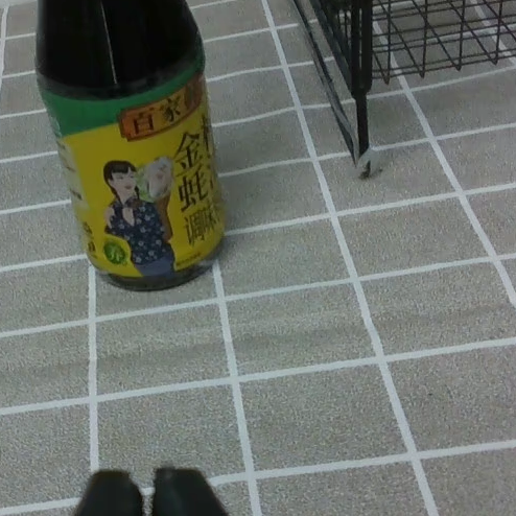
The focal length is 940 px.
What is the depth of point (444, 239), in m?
0.344
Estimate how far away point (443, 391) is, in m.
0.293
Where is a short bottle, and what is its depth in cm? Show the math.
Pixel: (130, 124)
Endpoints: (46, 110), (207, 90)
Size in the image = √((207 - 46)² + (110 - 90)²) = 162 px
True size ≈ 5.3 cm
Distance from the camera = focal length × true size / size in the image = 940 × 5.3 / 162 = 30.8 cm
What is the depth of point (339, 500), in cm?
27.0
